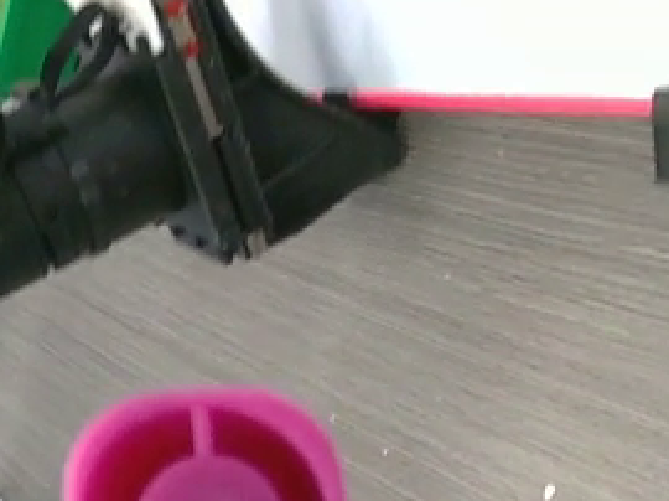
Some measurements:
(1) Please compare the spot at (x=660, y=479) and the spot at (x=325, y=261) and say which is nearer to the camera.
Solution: The spot at (x=660, y=479)
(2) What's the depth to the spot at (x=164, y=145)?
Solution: 34.0 cm
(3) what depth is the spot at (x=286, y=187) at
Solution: 38.2 cm
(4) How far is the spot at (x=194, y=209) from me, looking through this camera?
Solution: 35.3 cm
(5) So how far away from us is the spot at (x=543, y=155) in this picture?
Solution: 37.4 cm
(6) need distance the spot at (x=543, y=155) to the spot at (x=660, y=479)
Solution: 12.5 cm
